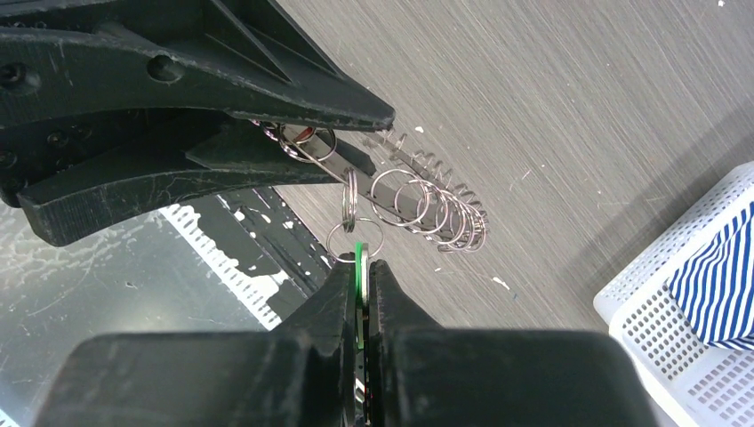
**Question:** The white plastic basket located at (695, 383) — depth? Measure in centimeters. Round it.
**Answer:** 54cm

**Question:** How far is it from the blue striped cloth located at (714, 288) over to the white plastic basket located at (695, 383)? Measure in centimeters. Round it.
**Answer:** 14cm

